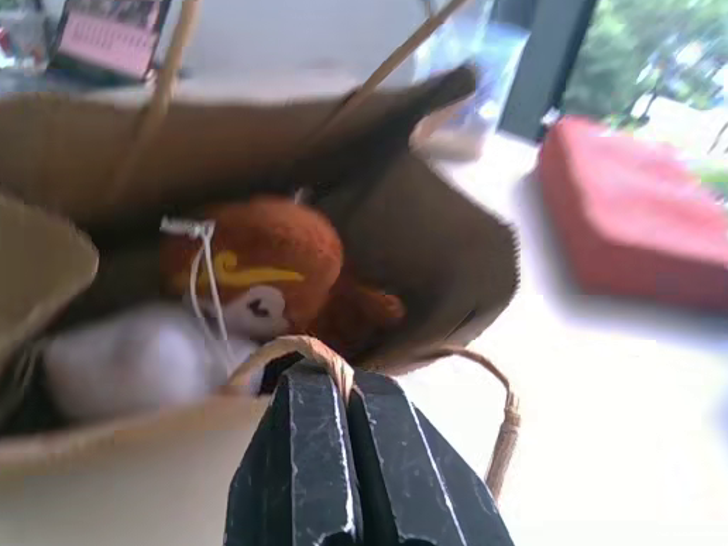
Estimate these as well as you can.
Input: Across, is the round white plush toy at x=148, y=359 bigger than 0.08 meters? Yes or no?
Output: no
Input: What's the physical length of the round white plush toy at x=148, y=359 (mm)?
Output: approx. 69 millimeters
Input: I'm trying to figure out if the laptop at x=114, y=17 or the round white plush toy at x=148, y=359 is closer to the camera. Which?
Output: the round white plush toy
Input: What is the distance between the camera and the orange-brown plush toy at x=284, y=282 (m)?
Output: approx. 0.231 meters
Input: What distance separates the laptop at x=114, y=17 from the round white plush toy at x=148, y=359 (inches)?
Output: approx. 32.9 inches
